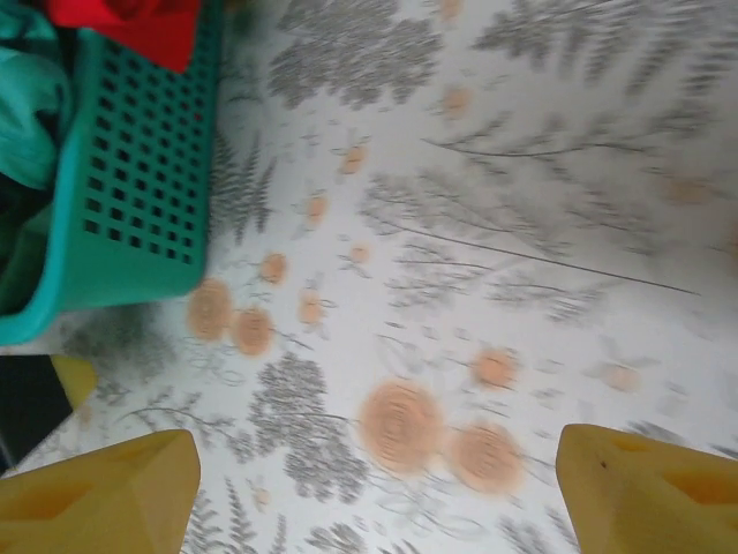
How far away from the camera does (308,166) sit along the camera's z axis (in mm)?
266

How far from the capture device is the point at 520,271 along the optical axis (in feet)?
0.648

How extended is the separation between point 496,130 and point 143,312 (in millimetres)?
262

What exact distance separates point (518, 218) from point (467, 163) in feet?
0.126

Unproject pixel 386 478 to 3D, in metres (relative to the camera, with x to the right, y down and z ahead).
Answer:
(0.007, 0.095, 0.211)

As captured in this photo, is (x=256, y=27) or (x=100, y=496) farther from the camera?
(x=256, y=27)

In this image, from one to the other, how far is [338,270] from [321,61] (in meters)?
0.134

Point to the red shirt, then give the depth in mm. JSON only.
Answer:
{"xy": [133, 23], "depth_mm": 205}

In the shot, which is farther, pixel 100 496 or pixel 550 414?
pixel 550 414

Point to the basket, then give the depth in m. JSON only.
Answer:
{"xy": [127, 196], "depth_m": 0.229}

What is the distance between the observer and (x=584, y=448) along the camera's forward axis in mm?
83

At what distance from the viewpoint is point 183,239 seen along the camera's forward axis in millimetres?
278

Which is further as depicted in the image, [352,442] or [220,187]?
[220,187]

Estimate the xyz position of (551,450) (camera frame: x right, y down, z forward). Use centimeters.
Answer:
(7.2, 7.0, 18.0)

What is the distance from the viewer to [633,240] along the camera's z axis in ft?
0.586

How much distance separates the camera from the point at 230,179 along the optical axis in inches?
11.70

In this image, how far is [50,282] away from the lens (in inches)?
7.37

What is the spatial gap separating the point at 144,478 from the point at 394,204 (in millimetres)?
182

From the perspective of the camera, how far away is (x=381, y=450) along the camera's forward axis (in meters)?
0.215

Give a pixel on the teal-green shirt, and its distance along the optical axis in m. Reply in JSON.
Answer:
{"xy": [29, 104], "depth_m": 0.190}
